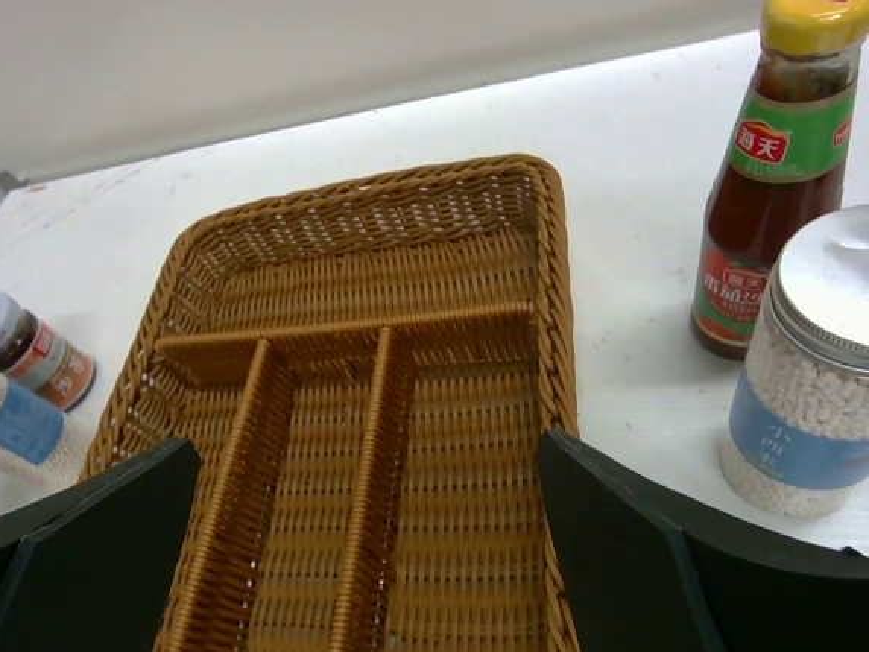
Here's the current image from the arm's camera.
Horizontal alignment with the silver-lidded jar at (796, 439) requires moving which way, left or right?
Right.
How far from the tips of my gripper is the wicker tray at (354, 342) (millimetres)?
224 mm.
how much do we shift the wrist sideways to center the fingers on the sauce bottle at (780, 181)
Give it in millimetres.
Right: 162 mm.
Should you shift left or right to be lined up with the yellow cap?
Right.
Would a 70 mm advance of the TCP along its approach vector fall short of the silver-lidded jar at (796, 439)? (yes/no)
No.
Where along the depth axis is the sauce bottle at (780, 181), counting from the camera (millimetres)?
233 mm.
